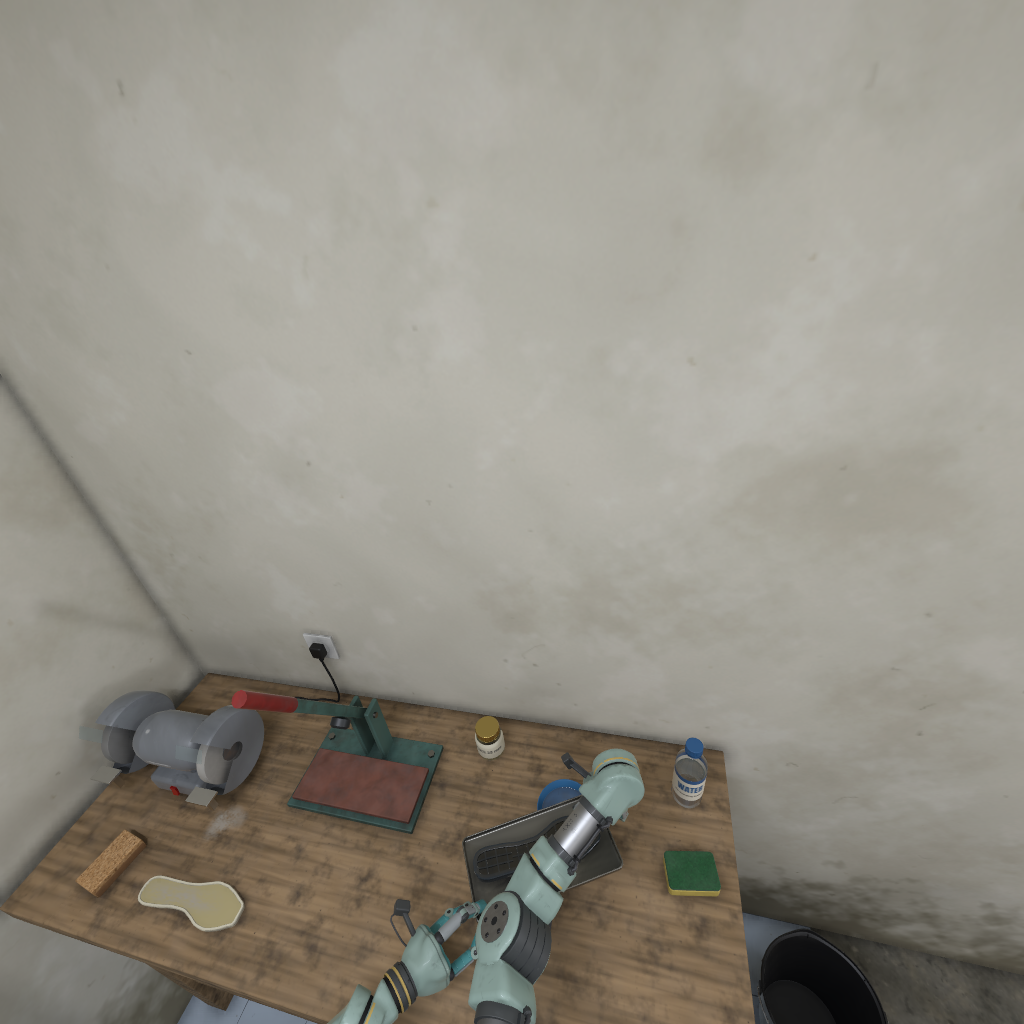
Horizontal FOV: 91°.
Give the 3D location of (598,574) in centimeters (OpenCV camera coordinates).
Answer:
(16.9, 12.2, 96.9)

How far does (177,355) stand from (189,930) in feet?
3.682

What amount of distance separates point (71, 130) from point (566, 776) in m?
1.480

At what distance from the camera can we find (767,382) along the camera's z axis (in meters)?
0.702

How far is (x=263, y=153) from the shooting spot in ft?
2.259

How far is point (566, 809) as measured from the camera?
1.041 metres

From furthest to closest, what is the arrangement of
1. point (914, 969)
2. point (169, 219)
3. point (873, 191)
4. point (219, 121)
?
point (914, 969)
point (169, 219)
point (219, 121)
point (873, 191)

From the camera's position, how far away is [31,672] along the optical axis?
112.0 centimetres

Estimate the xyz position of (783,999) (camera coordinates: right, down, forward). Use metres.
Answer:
(0.787, 1.413, 1.438)

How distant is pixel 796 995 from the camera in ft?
4.732

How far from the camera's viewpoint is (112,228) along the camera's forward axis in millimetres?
802

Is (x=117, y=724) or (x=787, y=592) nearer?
(x=787, y=592)

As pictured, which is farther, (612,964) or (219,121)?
(612,964)

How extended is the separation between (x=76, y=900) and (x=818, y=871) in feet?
5.948

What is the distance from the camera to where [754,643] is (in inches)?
38.36

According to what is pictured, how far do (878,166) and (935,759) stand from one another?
44.40 inches

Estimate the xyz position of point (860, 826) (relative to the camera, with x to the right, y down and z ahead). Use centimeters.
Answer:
(85.7, 77.4, 122.1)

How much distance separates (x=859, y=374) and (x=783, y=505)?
220 millimetres

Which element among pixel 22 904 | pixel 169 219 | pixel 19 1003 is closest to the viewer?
pixel 169 219

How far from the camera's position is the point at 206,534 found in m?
1.180

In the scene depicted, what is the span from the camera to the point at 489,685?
1253mm

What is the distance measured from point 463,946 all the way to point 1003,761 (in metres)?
1.121

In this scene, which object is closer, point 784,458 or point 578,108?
point 578,108
